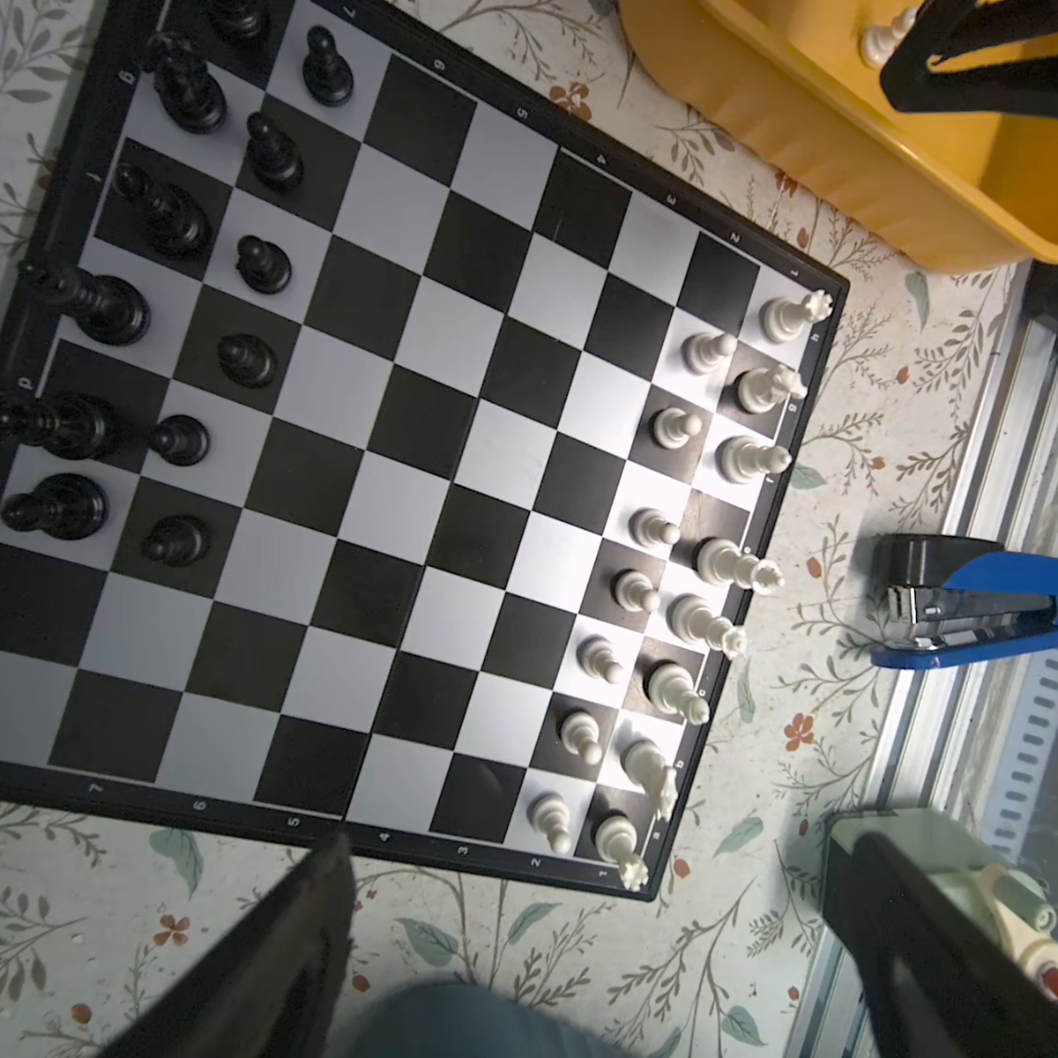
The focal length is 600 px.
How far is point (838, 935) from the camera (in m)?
0.298
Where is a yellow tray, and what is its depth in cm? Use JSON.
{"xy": [1013, 185], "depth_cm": 29.8}
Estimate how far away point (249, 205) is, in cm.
20.0
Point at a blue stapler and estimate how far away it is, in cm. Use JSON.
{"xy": [978, 600], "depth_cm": 30.2}
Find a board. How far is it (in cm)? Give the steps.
Location: (343, 677)
Endpoints: (255, 837), (499, 72)
Apparent span = √((499 - 255)² + (837 - 72)²) = 803 px
True span ≈ 28.0 cm
Depth = focal length × true span / apparent span = 600 × 28.0 / 803 = 20.9 cm
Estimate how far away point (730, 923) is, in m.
0.305
